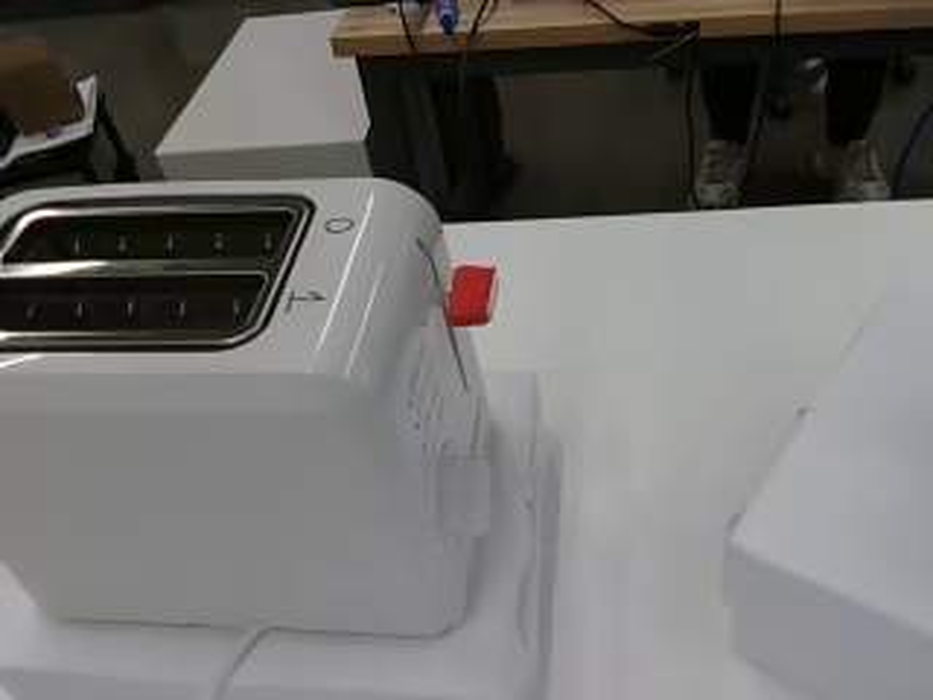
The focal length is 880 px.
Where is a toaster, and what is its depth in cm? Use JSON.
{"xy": [243, 415], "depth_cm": 34.6}
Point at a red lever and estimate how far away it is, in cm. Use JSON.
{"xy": [473, 284], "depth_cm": 42.5}
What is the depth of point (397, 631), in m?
0.433
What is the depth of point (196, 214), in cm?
42.3
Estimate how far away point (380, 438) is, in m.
0.353
